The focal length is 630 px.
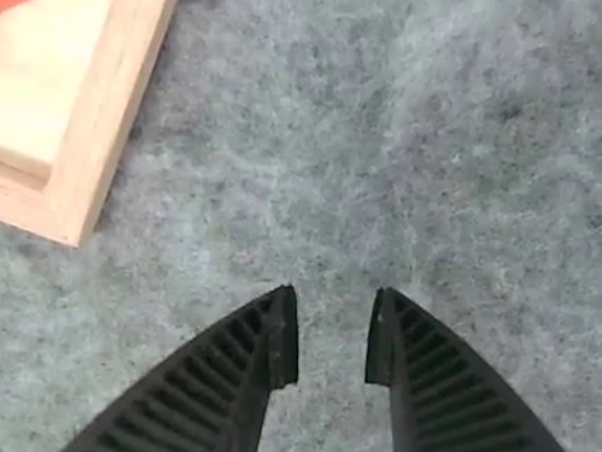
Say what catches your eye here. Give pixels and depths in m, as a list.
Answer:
- tray (142,41): 0.130 m

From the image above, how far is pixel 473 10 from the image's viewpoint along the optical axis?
13.6cm

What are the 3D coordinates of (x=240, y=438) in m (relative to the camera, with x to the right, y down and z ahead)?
(-0.009, 0.032, 0.097)

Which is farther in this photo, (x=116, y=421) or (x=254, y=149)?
(x=254, y=149)

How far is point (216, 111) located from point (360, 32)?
0.036 metres

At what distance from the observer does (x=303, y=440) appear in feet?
0.499

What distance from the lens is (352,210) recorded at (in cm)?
14.4

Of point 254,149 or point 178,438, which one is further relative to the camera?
point 254,149

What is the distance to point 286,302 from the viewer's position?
12.2 centimetres

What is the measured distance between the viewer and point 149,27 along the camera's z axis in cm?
13.0

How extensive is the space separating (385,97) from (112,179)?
0.063 metres

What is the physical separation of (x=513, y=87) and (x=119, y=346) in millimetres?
106

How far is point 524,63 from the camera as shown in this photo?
13.8 cm

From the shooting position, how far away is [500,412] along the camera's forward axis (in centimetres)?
9.6

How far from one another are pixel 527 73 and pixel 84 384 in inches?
4.81

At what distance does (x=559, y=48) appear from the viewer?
0.138m

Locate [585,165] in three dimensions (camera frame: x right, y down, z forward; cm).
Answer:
(6.5, -1.4, 14.2)
